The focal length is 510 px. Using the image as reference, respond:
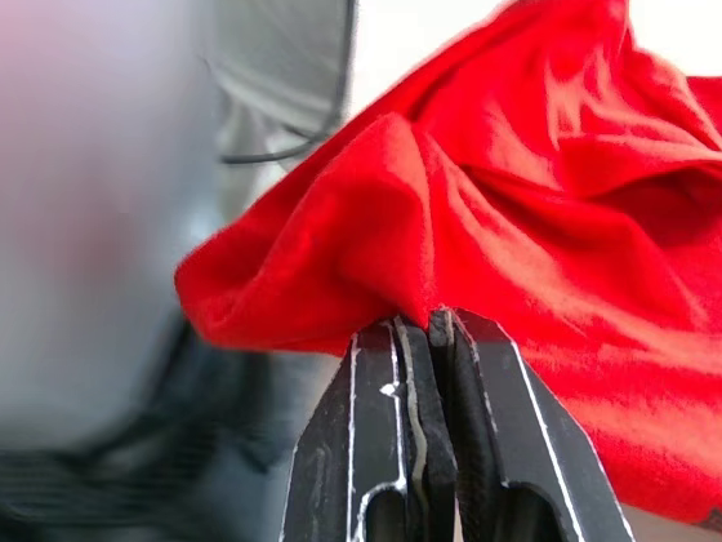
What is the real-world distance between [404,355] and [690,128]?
15.5cm

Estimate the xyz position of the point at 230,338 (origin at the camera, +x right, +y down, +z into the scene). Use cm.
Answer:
(-2.6, 1.4, 10.3)

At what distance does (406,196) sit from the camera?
0.277 feet

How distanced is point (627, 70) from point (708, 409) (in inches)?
5.02

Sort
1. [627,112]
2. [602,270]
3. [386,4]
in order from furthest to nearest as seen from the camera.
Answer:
1. [386,4]
2. [627,112]
3. [602,270]

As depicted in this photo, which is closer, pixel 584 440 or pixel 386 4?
pixel 584 440

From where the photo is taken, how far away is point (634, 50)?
7.22 inches

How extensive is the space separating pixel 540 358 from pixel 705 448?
35 millimetres

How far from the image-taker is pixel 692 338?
0.424ft

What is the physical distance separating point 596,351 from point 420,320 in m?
0.050

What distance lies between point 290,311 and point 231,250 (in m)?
0.025

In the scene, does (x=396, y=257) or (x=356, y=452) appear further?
(x=396, y=257)

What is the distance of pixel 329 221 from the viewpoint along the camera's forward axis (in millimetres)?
89

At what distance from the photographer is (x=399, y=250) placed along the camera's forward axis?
0.086 m

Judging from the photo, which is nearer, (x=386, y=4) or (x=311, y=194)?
(x=311, y=194)

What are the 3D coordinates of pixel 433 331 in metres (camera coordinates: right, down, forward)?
(0.012, 0.010, 0.085)

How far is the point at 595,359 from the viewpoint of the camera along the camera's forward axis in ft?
0.361

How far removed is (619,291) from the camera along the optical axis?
13.6 centimetres

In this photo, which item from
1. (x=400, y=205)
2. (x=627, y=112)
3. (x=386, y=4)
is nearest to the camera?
(x=400, y=205)

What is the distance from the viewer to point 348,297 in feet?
0.311

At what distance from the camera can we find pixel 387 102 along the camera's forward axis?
12.2 cm

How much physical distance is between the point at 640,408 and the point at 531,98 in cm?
9.2

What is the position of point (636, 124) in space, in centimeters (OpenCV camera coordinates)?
(9.2, -4.9, 16.5)
